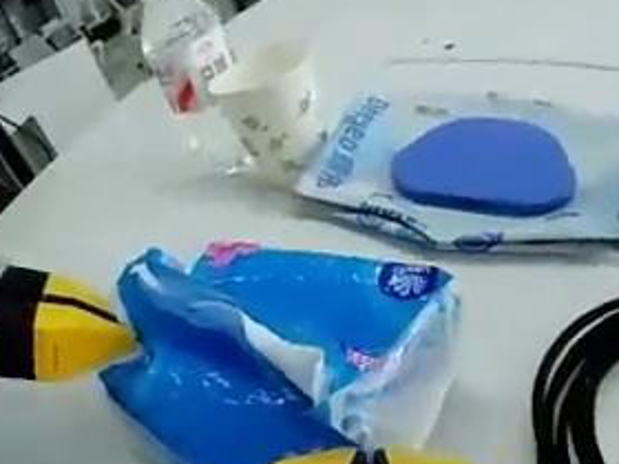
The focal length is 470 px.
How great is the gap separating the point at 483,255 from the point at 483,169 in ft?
0.186

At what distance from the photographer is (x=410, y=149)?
0.291m

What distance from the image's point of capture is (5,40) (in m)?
4.373

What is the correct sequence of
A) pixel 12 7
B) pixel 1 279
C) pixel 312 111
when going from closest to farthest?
1. pixel 1 279
2. pixel 312 111
3. pixel 12 7

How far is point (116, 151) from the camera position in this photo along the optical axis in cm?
53.8

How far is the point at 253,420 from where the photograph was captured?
0.480ft

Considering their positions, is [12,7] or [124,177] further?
[12,7]

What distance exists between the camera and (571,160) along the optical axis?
0.242 metres

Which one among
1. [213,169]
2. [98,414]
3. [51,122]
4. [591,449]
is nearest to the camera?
[591,449]

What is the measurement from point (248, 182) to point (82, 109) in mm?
1933

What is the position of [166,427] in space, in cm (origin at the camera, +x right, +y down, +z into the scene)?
(-5.5, 7.2, 15.9)

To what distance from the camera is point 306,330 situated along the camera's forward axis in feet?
0.502

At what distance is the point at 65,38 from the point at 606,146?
5.737 metres

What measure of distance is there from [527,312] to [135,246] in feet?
0.958

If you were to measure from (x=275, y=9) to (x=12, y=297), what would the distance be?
2.497 feet

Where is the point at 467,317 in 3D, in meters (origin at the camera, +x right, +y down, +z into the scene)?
(0.074, 0.040, 0.209)

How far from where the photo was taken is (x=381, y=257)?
0.257 m

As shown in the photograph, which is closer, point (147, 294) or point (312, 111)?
point (147, 294)

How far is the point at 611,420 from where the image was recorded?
0.146m

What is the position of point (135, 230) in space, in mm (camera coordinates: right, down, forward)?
(-147, -1, 378)

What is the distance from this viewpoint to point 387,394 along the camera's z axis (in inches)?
5.07

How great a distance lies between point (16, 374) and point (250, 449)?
0.098m

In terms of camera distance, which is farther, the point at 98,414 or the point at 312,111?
the point at 312,111
